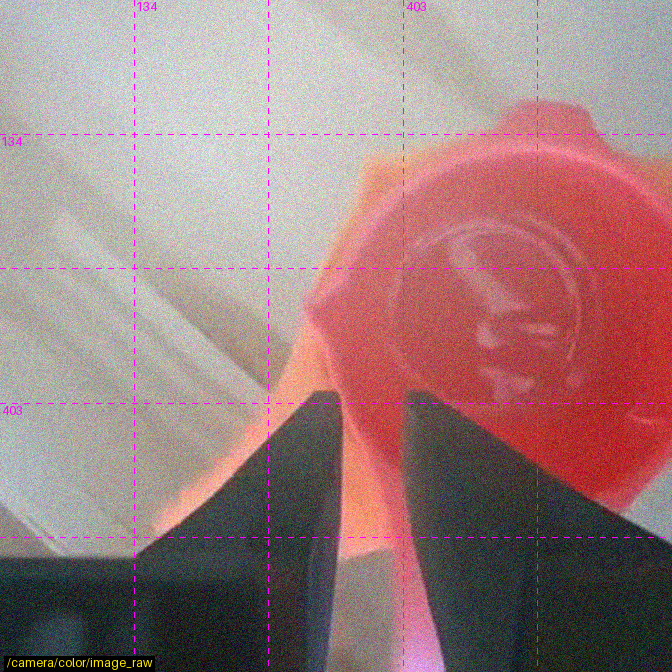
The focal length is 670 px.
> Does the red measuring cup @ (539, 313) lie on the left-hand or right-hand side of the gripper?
right
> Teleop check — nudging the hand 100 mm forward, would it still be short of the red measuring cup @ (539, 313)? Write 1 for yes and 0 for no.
0
